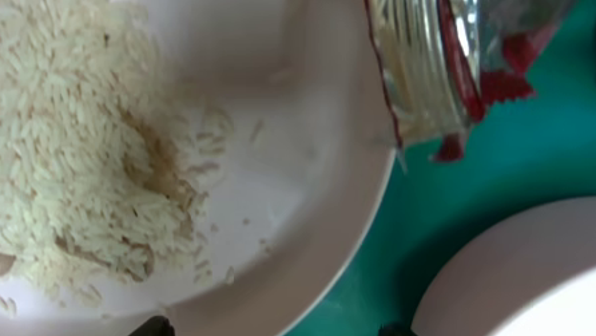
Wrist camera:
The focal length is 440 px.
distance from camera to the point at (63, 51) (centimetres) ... 11.0
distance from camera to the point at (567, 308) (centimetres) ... 14.2
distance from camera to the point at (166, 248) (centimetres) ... 13.1
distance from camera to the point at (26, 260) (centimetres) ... 13.0
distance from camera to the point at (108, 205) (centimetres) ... 11.9
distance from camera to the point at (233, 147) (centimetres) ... 12.3
